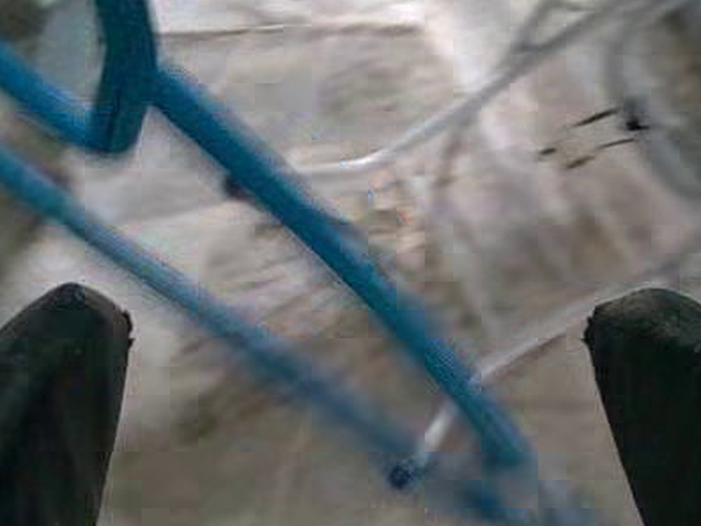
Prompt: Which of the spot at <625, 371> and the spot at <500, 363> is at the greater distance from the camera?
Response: the spot at <500, 363>

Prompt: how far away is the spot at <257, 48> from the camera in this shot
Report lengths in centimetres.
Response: 118.7 cm

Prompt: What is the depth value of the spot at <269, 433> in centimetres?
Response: 91.7 cm

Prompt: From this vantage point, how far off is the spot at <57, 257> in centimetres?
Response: 88.3 cm

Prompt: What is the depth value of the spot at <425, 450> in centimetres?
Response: 98.5 cm

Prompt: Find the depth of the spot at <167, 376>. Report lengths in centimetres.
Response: 88.0 cm

